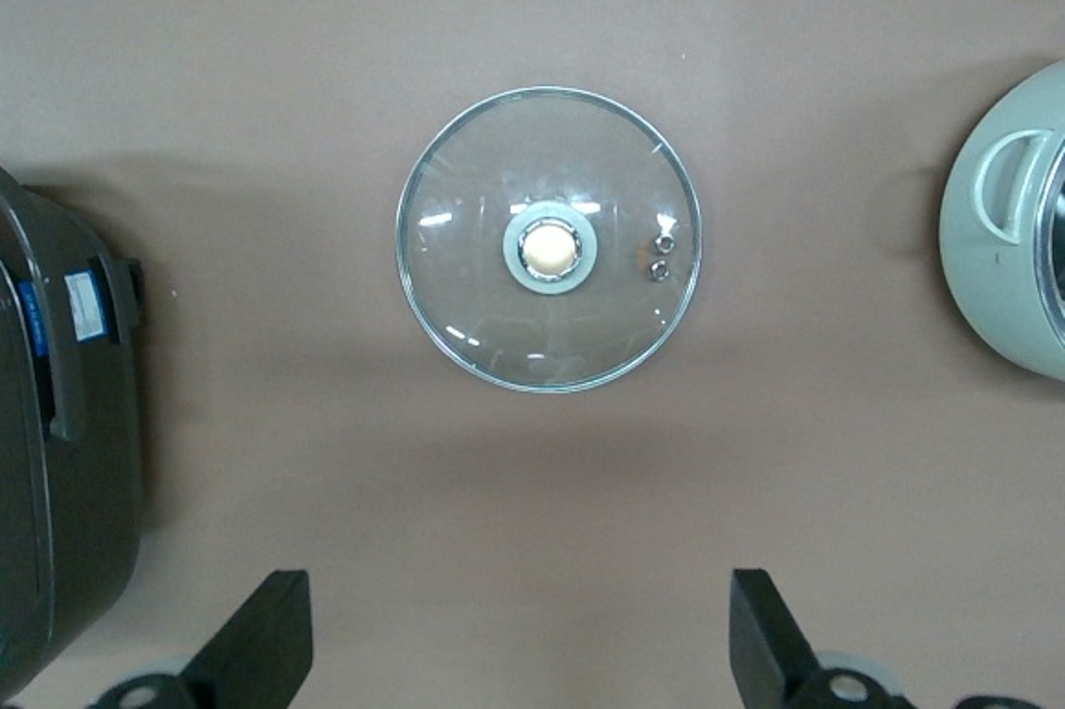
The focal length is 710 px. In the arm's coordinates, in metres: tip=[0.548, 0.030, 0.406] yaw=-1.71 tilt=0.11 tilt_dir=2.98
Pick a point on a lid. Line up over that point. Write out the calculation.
Lid: pixel (548, 234)
Going straight down, the gripper lands at: (555, 295)
Offset right in the picture ≈ -0.003 m
Offset up in the picture ≈ 0.052 m
Picture right, in the arm's axes = (cos(yaw), sin(yaw)) = (cos(-1.71), sin(-1.71)) = (-0.139, -0.990)
Picture up, in the arm's axes = (-sin(yaw), cos(yaw)) = (0.990, -0.139)
Move = offset right · picture right + offset up · picture up = -0.003 · (-0.139, -0.990) + 0.052 · (0.990, -0.139) = (0.052, -0.004) m
New position = tip + move = (0.548, 0.030) + (0.052, -0.004) = (0.600, 0.026) m
Distance to move = √(0.052² + (-0.004)²) = 0.052 m
Lined up already (within 0.02 m)? 0.052 ≥ 0.02, so no
